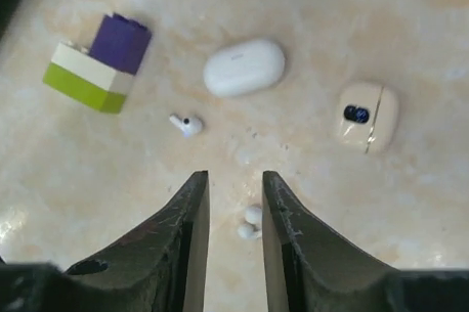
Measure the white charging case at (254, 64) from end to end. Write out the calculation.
True size ≈ 6.7 cm
Edges: (203, 79), (284, 56)
Apparent size = √((284 - 203)² + (79 - 56)²) = 84 px
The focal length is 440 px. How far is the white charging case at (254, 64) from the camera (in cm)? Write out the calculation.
Depth = focal length · true size / apparent size = 440 · 6.7 / 84 = 35.1 cm
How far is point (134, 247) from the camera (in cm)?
8.4
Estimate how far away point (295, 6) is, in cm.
36.5
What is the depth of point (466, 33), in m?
0.332
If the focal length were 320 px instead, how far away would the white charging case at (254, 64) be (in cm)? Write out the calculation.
Depth = focal length · true size / apparent size = 320 · 6.7 / 84 = 25.5 cm
